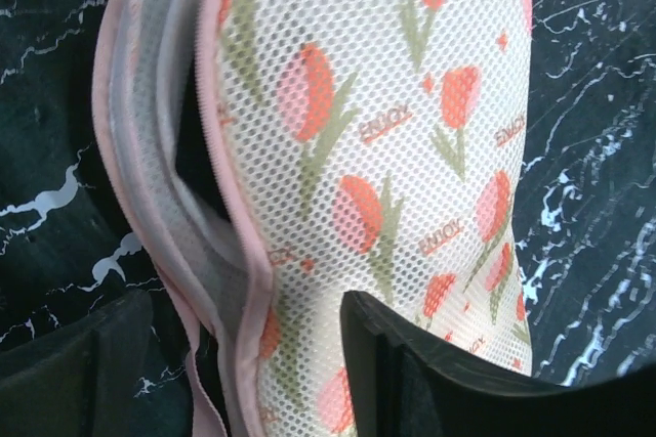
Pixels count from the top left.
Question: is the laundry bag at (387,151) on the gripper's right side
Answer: yes

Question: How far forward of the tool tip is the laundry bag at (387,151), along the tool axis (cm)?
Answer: 4.3 centimetres

